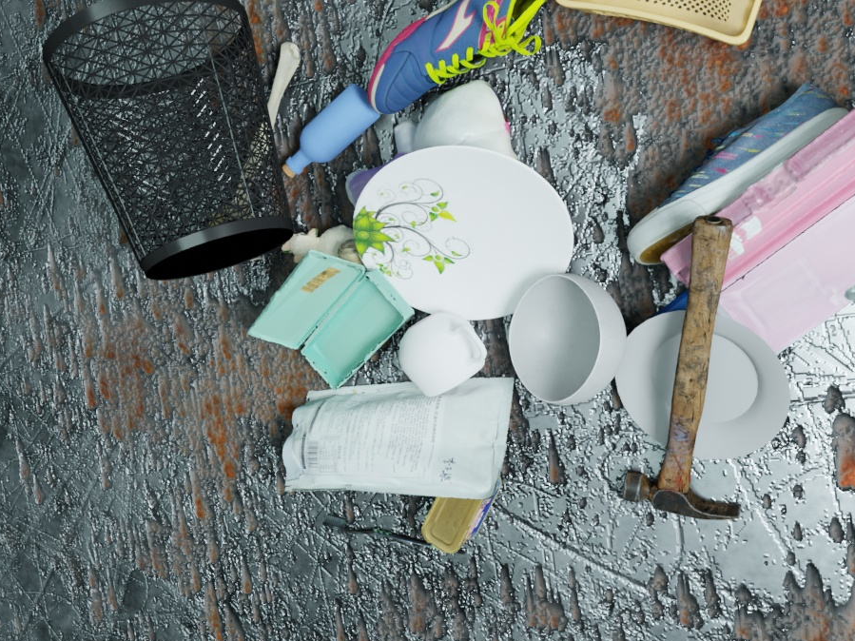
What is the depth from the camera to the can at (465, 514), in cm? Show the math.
Edge pixels: (497, 481), (456, 552)
Real size parallel to the image plane ≈ 9.4 cm
Size in pixels = sqrt((497 - 456)^2 + (552 - 481)^2) = 82 px
Focal length ≈ 870 px
Depth = focal length * real size / size in pixels = 870 * 9.4 / 82 = 99.7 cm
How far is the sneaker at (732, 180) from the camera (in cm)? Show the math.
Edge pixels: (629, 252), (827, 94)
Real size parallel to the image plane ≈ 24.6 cm
Size in pixels = sqrt((827 - 629)^2 + (252 - 94)^2) = 253 px
Depth = focal length * real size / size in pixels = 870 * 24.6 / 253 = 84.6 cm
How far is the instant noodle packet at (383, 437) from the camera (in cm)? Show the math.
Edge pixels: (285, 440), (507, 440)
Real size parallel to the image plane ≈ 25.4 cm
Size in pixels = 507 - 285 = 222 px
Depth = focal length * real size / size in pixels = 870 * 25.4 / 222 = 99.5 cm
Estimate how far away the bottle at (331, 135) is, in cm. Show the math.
Edge pixels: (284, 170), (366, 97)
Real size parallel to the image plane ≈ 12.7 cm
Size in pixels = sqrt((366 - 284)^2 + (170 - 97)^2) = 110 px
Depth = focal length * real size / size in pixels = 870 * 12.7 / 110 = 100.4 cm
